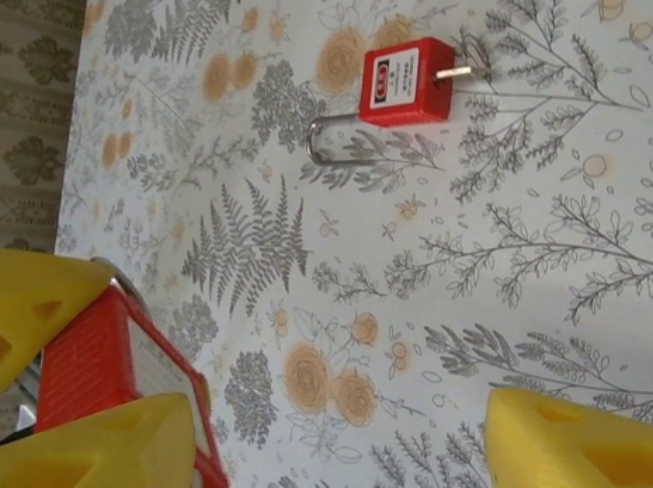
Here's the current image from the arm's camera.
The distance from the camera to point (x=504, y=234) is 246 millimeters.
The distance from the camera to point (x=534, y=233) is 235 millimeters.
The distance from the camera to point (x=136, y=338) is 126 millimeters.
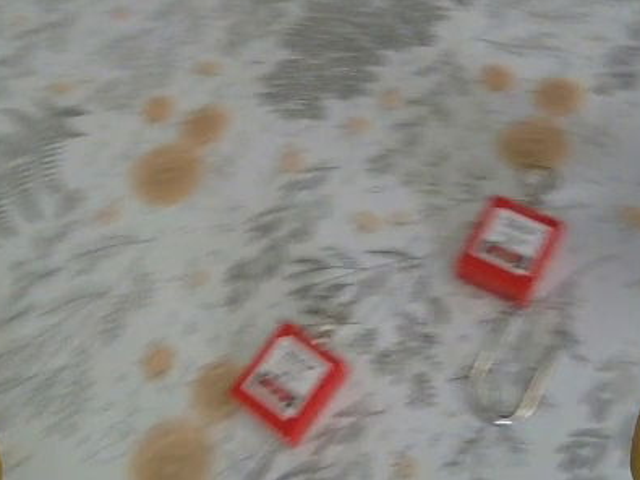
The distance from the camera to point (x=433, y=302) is 330 millimeters.
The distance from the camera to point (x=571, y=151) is 362 millimeters.
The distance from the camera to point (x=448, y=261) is 339 millimeters.
